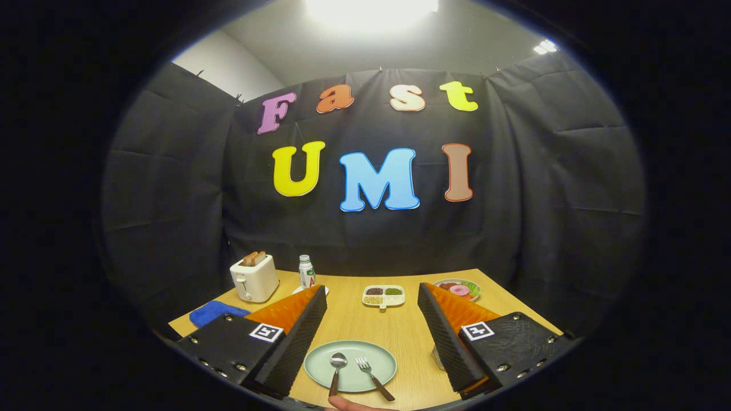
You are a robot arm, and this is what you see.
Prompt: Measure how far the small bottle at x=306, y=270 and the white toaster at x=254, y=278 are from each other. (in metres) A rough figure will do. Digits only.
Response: 0.20

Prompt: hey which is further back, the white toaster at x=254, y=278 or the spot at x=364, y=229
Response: spot at x=364, y=229

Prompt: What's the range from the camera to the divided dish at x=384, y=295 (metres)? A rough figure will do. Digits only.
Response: 0.64

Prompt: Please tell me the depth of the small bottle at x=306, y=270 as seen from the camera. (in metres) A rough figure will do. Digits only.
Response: 0.63

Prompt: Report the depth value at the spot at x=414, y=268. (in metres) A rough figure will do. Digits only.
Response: 0.82

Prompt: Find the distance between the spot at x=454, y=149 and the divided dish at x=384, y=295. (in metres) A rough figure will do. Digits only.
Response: 0.78

